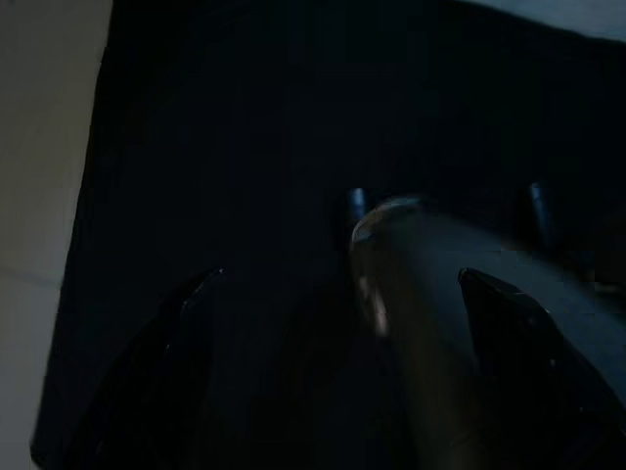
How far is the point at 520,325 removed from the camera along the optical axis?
0.267ft

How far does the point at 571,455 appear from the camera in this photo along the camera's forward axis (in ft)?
0.208

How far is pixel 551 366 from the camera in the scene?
0.072 meters

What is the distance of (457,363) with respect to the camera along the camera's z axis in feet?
0.353

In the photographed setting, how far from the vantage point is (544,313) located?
83mm

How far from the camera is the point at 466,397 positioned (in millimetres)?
100

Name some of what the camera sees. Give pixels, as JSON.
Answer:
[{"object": "black mat", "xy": [245, 147]}]
